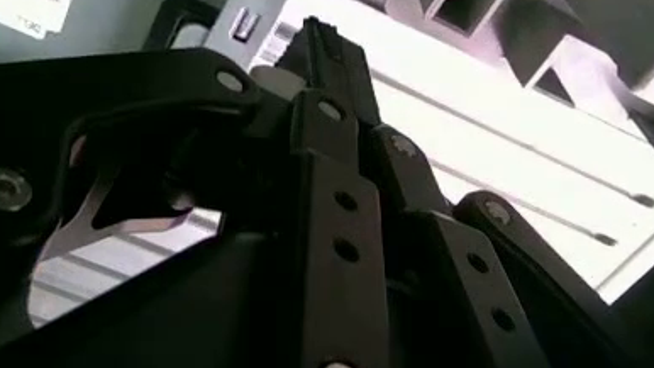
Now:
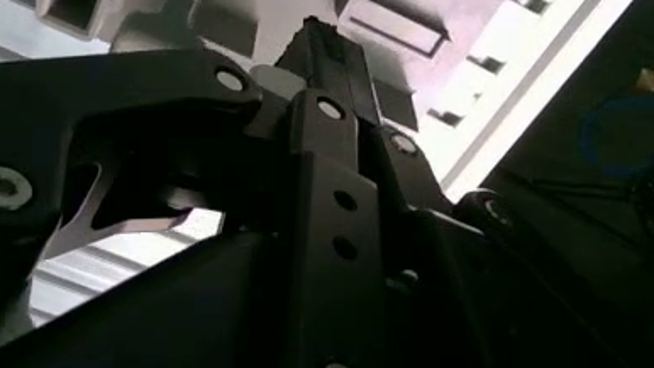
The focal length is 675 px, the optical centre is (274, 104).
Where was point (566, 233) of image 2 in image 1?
hidden
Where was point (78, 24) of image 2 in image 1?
[461, 26]
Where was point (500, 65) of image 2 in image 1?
out of view
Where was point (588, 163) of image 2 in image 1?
out of view
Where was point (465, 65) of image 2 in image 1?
out of view
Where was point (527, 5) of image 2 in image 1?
out of view
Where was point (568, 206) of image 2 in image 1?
hidden
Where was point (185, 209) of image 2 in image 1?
on the gripper
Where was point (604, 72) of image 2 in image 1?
out of view
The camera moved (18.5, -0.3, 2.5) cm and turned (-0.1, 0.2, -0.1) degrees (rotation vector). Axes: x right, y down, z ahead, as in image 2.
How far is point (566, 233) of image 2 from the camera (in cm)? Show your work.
Match in image 1: hidden, so can't triangulate
Depth ≈ 139.0 cm
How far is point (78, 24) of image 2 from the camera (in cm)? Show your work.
Match in image 1: (461, 26)
Lens distortion: small
Without the rotation = (461, 26) rotated by (0.1, -0.2, 0.1) degrees = (459, 25)
Parallax in x = 459 − 78 = 381 px
Pixels from centre = 459 − 274 = 185 px
Depth = (focal length × move right − pixels from centre × move ahead) / parallax = (675 × 18.5 − 185 × 2.5) / 381 = (12487.5 − 462.5) / 381 = 12025 / 381 = 31.6 cm
